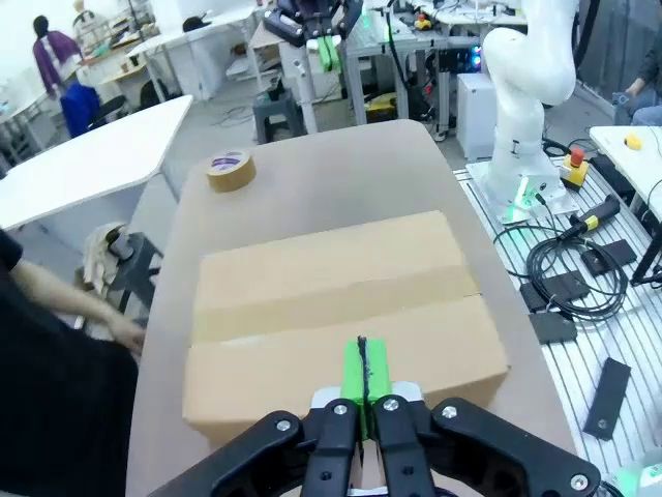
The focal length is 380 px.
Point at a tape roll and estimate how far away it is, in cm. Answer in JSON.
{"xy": [233, 170], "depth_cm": 75.4}
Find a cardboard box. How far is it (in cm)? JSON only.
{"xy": [281, 304], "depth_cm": 44.0}
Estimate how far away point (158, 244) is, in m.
2.069
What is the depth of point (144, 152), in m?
1.048
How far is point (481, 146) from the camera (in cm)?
214.3
